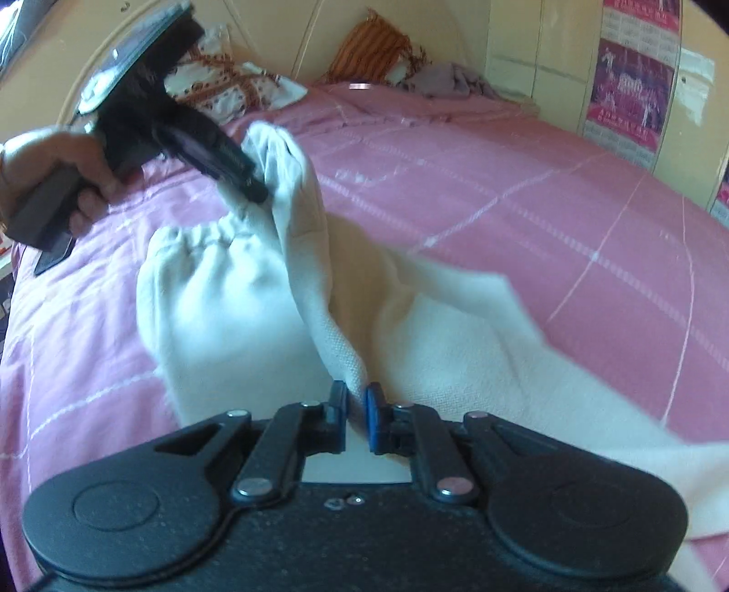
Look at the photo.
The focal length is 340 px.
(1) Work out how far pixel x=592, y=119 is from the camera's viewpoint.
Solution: 113.1 cm
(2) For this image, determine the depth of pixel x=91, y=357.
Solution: 22.6 cm
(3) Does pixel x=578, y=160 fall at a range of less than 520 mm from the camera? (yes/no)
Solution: no
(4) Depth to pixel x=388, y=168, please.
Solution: 49.4 cm
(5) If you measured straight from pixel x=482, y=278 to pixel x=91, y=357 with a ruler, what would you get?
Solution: 35.0 cm
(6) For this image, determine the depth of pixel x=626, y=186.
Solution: 61.3 cm
